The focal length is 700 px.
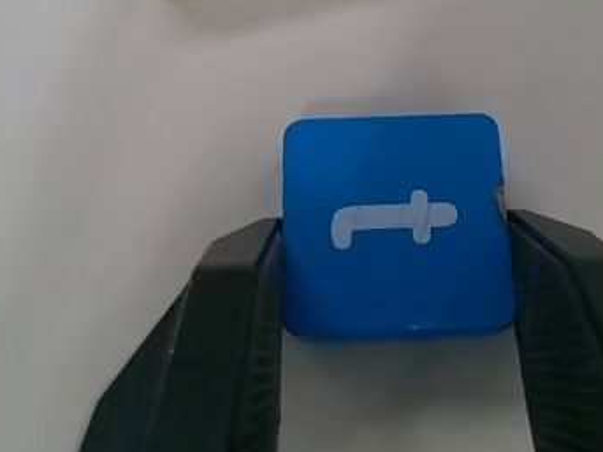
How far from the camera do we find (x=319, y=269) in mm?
93

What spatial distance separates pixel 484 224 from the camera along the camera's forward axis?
0.302 feet

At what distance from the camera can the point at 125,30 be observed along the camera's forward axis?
0.12 metres

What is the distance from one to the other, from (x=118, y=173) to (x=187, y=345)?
2.02 inches

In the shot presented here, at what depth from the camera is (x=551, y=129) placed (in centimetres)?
10.9

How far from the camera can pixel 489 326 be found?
0.09 m

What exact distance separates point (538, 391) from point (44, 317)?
7.2cm

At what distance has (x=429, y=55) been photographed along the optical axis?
0.372 feet

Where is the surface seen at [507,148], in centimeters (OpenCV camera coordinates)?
(3.3, -1.3, 11.0)

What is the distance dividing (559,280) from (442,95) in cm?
4.7

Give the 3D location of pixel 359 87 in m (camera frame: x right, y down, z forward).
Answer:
(0.010, -0.023, 0.113)

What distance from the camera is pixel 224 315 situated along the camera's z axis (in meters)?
0.07

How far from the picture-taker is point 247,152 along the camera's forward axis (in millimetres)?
113

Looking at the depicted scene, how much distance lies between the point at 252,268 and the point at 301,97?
45 millimetres

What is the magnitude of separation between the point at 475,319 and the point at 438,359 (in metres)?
0.02

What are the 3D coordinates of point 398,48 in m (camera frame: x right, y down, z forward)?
(0.016, -0.030, 0.114)

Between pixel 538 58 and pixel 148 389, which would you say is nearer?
pixel 148 389

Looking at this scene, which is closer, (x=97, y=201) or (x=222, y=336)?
(x=222, y=336)

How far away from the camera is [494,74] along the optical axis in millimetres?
112

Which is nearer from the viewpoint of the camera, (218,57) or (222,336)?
(222,336)
